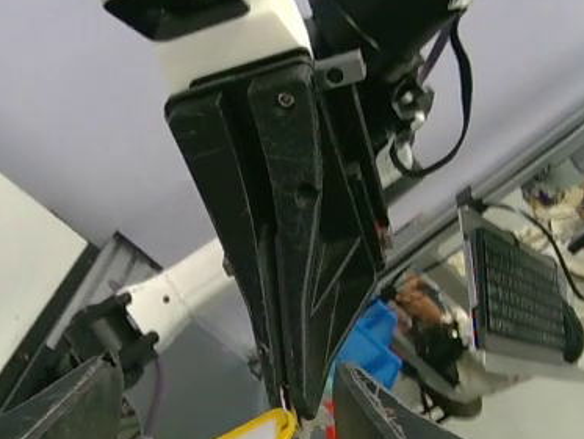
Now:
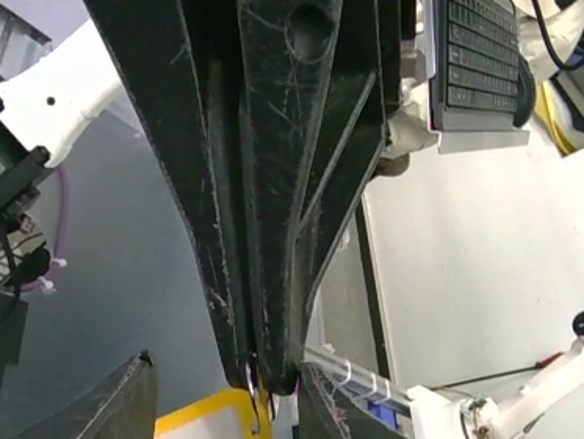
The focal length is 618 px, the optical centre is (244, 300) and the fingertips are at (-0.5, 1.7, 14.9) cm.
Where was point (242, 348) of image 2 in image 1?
[278, 379]
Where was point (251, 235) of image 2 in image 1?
[282, 306]
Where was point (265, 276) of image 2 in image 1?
[291, 329]
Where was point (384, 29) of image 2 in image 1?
[361, 214]
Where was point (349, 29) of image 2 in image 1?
[336, 208]
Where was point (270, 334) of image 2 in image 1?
[294, 365]
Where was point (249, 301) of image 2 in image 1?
[283, 348]
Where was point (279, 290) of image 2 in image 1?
[299, 336]
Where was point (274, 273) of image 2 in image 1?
[296, 325]
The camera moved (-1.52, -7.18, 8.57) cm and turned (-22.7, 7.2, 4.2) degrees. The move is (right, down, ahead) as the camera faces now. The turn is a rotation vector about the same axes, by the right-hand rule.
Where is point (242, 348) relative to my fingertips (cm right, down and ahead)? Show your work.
Same point in image 1: (278, 379)
Lens distortion: small
With the camera's turn undone = (278, 379) rotated by (22.7, -7.2, -4.2) degrees = (196, 130)
Disparity in y = 130 - 348 = -218 px
Pixels from centre = 130 - 300 = -170 px
Depth = (focal length * move down - pixels from centre * move ahead) / disparity = (618 * (-7.18) - (-170) * 8.57) / (-218) = (-4437.24 - (-1456.9)) / (-218) = -2980.34 / (-218) = 13.7 cm
Right of the camera = (x - centre x) * depth / focal length = (242 - 244) * 13.7 / 618 = 0.0 cm
Down from the camera = (y - centre y) * depth / focal length = (348 - 300) * 13.7 / 618 = 1.1 cm
From the fingertips = (right, down, depth) - fingertips = (0.0, 1.1, 13.7) - (-0.5, 1.7, 14.9) = (0.5, -0.6, -1.2) cm
Between the fingers? maybe
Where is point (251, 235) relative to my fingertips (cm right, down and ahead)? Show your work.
Same point in image 1: (282, 306)
Lens distortion: small
With the camera's turn undone = (282, 306) rotated by (22.7, -7.2, -4.2) degrees = (194, 48)
Disparity in y = 48 - 235 = -187 px
Pixels from centre = 48 - 300 = -252 px
Depth = (focal length * move down - pixels from centre * move ahead) / disparity = (618 * (-7.18) - (-252) * 8.57) / (-187) = (-4437.24 - (-2159.64)) / (-187) = -2277.6 / (-187) = 12.2 cm
Right of the camera = (x - centre x) * depth / focal length = (251 - 244) * 12.2 / 618 = 0.1 cm
Down from the camera = (y - centre y) * depth / focal length = (235 - 300) * 12.2 / 618 = -1.3 cm
From the fingertips = (right, down, depth) - fingertips = (0.1, -1.3, 12.2) - (-0.5, 1.7, 14.9) = (0.6, -3.0, -2.7) cm
Between the fingers? no
